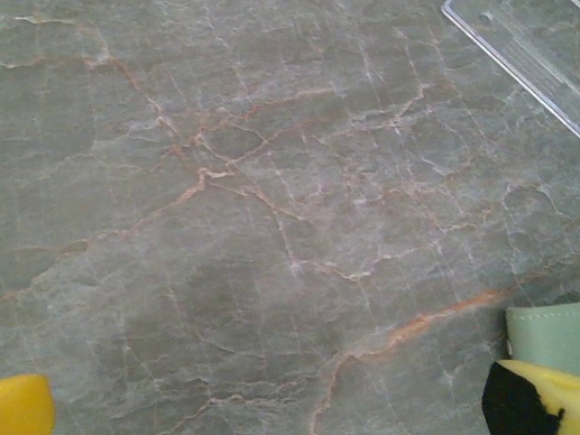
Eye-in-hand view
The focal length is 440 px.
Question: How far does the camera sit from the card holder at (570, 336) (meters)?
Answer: 0.193 meters

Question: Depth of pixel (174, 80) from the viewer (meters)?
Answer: 0.186 meters

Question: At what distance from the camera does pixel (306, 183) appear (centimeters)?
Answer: 18.9 centimeters

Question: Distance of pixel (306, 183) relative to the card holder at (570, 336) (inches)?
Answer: 5.1 inches

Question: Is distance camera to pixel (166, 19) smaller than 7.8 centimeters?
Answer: nope

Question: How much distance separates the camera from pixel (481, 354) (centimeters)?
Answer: 18.9 centimeters

